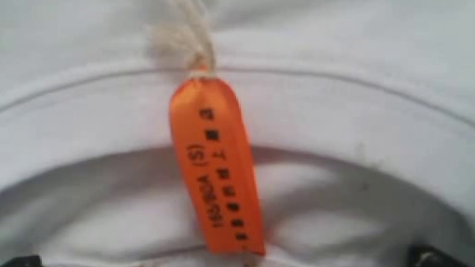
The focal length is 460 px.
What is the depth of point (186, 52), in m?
0.101
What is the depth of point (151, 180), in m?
0.116
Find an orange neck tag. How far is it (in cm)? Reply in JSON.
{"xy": [209, 138], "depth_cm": 9.9}
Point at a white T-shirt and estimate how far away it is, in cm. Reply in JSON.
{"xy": [371, 72], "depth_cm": 10.1}
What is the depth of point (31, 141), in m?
0.109
